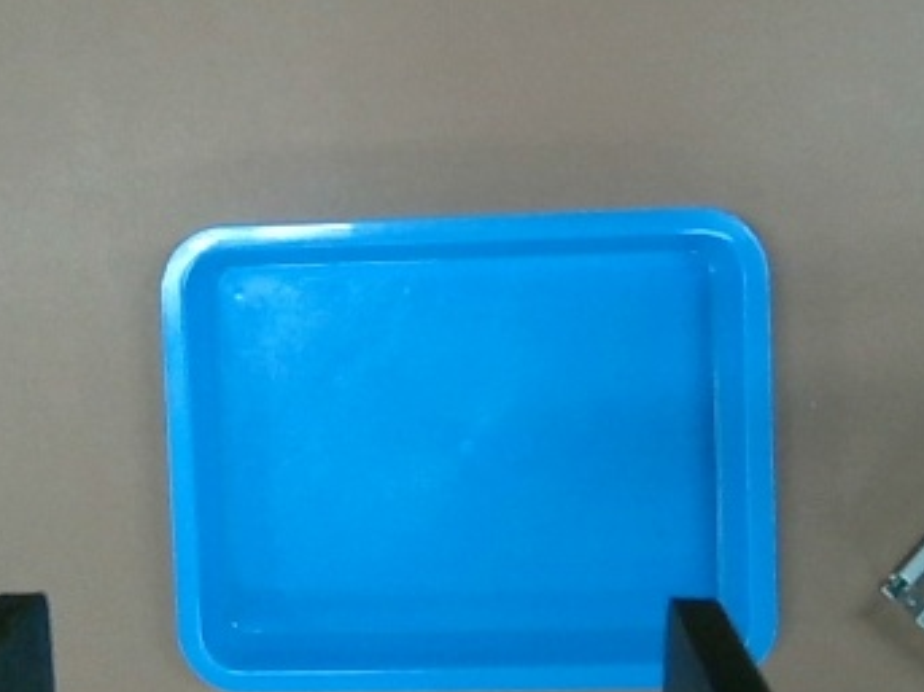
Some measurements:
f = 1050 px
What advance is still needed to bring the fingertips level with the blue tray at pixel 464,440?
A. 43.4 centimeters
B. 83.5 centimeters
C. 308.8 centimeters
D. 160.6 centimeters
A
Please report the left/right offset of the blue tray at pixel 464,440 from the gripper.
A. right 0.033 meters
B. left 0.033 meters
A
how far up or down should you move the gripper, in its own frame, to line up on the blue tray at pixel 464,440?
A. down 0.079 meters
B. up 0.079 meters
A
